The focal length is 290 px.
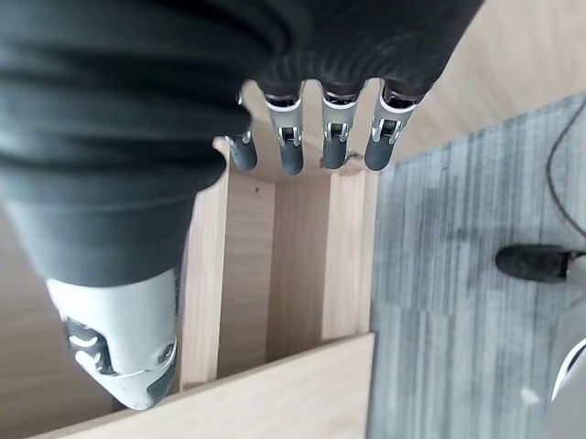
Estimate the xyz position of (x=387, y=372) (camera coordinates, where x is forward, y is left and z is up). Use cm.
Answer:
(71.5, -26.9, -34.4)

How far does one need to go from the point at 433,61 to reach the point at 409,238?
27.04 inches

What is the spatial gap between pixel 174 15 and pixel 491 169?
72.4 cm

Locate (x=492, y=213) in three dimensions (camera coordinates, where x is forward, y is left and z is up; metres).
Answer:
(0.591, -0.434, 0.038)

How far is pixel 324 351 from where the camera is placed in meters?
0.621

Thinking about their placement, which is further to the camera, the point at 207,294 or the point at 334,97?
the point at 207,294

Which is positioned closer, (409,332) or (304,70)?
(304,70)

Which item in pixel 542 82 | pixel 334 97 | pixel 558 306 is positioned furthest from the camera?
pixel 558 306

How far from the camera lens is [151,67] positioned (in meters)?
0.041

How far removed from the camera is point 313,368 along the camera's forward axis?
60.0 centimetres

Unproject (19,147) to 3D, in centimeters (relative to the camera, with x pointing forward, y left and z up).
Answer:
(3.7, 3.3, 1.1)

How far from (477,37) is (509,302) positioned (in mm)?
473

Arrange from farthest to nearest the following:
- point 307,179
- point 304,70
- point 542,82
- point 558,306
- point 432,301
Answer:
point 307,179
point 432,301
point 558,306
point 542,82
point 304,70

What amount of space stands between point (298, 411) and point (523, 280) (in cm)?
49.4

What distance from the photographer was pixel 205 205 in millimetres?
493

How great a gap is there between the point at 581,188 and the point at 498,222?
0.133m

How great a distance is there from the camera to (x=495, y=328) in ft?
1.870

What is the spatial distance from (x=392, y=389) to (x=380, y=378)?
0.113 ft

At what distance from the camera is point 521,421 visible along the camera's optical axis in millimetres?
528

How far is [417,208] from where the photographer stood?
0.695 meters

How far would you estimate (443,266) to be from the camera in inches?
25.42

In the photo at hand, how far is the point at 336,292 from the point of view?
0.753 meters
